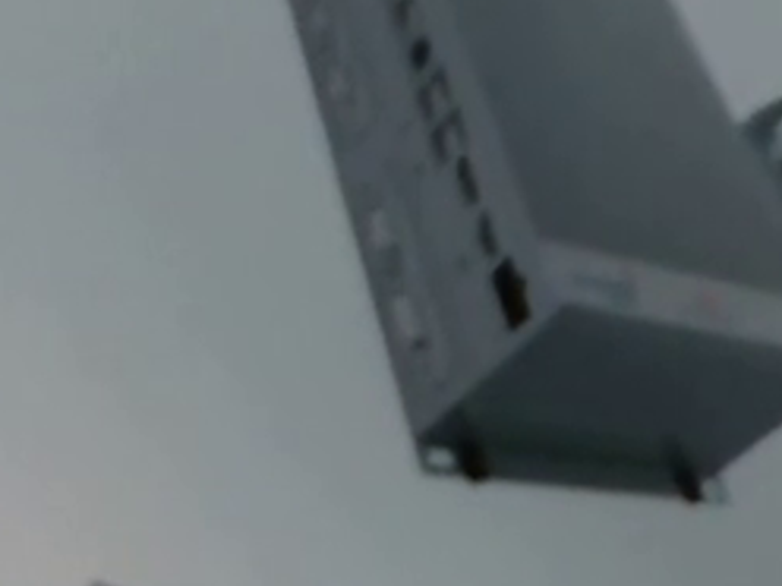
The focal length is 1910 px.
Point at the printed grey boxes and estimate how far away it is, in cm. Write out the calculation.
Pixel: (547, 187)
Edges: (370, 292), (710, 81)
Size in pixels = √((710 - 370)² + (292 - 81)²) = 400 px
True size ≈ 3.0 cm
Distance from the camera = focal length × true size / size in pixels = 1910 × 3.0 / 400 = 14.3 cm
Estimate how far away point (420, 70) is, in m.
0.144
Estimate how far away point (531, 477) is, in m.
0.143
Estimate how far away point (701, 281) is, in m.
0.138
